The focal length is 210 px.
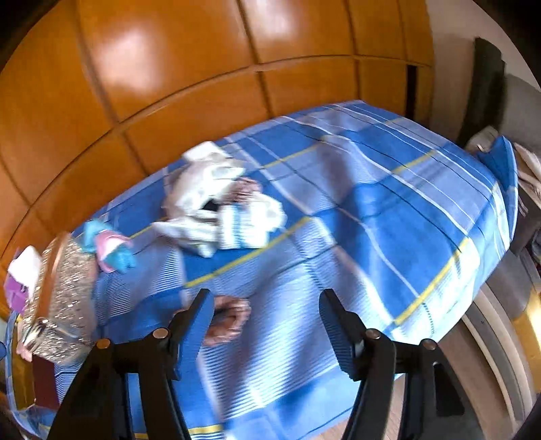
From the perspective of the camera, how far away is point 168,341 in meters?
0.066

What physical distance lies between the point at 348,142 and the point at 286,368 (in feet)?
1.177

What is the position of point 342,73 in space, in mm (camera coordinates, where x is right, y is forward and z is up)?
(254, 504, 542)

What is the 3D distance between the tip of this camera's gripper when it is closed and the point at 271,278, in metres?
0.077

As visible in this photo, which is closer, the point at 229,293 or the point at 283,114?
the point at 229,293

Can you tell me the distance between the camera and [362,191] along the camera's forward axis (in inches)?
9.85

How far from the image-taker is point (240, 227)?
0.687 feet

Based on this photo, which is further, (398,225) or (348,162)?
(348,162)

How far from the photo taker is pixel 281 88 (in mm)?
481

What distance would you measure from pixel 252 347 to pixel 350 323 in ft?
0.370

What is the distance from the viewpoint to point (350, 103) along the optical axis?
52.8 cm

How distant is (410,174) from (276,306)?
0.290 metres

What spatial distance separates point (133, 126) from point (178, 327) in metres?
0.514

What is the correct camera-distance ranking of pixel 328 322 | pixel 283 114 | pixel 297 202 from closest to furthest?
pixel 328 322
pixel 297 202
pixel 283 114

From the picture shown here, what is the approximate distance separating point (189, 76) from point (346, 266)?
0.515m

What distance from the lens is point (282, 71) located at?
44.4 centimetres

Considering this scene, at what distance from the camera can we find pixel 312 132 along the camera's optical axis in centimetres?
40.2

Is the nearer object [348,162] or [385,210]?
[385,210]

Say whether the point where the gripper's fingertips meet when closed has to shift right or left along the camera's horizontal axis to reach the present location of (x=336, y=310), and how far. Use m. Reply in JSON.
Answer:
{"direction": "right", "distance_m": 0.031}

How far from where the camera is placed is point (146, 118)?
38.2cm

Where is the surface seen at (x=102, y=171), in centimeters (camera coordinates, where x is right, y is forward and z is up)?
(-42.6, 39.8, 16.7)

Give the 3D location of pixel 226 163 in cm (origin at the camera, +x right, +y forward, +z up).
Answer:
(-5.7, 28.0, 10.3)

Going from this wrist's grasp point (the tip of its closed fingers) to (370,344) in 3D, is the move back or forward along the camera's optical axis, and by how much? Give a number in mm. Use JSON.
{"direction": "back", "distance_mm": 65}

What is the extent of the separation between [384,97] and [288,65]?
1.610 ft

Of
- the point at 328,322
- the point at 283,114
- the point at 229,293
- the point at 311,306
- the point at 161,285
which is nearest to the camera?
the point at 328,322

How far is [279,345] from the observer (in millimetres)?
157

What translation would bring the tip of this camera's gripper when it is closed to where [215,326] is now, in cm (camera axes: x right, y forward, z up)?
(-4.6, 3.7, -4.2)
